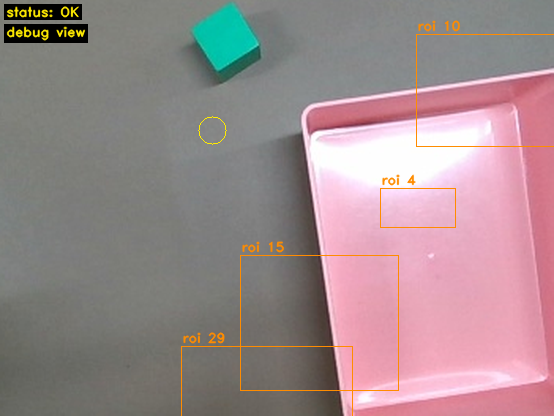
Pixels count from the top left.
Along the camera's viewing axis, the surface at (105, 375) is 64.9 cm out.
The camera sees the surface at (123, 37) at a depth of 65.1 cm.
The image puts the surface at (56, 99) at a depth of 65.2 cm.
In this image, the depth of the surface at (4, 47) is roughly 65.3 cm.
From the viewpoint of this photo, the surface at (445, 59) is 64.6 cm away.
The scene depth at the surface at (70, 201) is 65.1 cm.
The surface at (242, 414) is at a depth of 64.7 cm.
